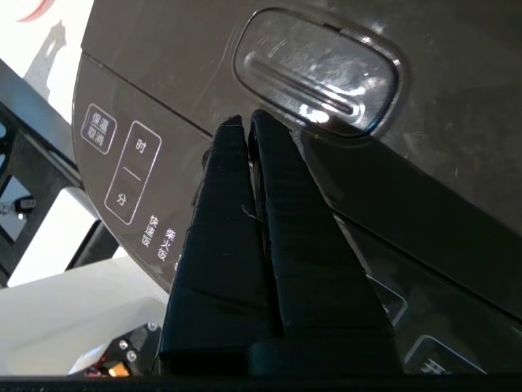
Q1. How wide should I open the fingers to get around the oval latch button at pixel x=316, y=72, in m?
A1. 0.030 m, roughly.

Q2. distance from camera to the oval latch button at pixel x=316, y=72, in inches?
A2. Roughly 5.7 in.

